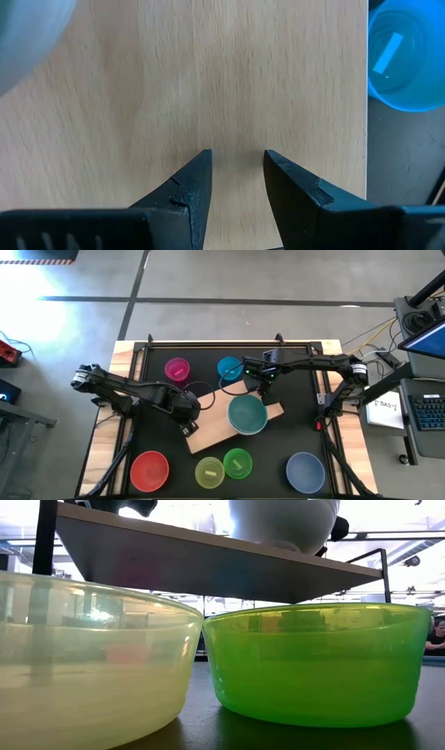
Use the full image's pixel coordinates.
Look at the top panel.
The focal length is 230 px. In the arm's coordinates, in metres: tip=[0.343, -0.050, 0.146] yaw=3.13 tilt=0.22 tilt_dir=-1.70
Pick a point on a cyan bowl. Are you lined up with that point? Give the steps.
Cyan bowl: at (407, 59)
Where the gripper would land: (241, 159)
Offset right in the image ≈ 0.200 m
Offset up in the image ≈ 0.072 m
Image right, in the arm's axes = (cos(yaw), sin(yaw)) = (cos(3.13), sin(3.13)) = (-1.000, 0.012)
Image up, in the arm's axes = (-sin(yaw), cos(yaw)) = (-0.012, -1.000)
Move = offset right × image right + offset up × image up = 0.200 × (-1.000, 0.012) + 0.072 × (-0.012, -1.000) = (-0.201, -0.070) m
Target = tip + move = (0.343, -0.050) + (-0.201, -0.070) = (0.142, -0.120) m
Distance to move = √((-0.201)² + (-0.070)²) = 0.213 m
Lined up (within 0.02 m)? 0.213 ≥ 0.02, so no
